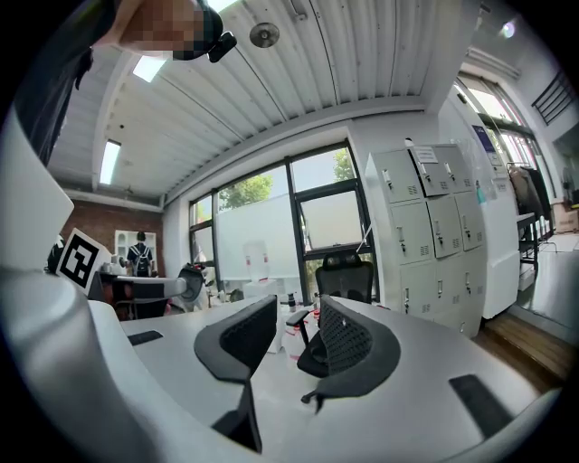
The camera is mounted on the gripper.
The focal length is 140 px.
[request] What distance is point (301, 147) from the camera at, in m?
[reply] 1.81m
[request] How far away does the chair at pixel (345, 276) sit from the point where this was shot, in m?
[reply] 1.14m
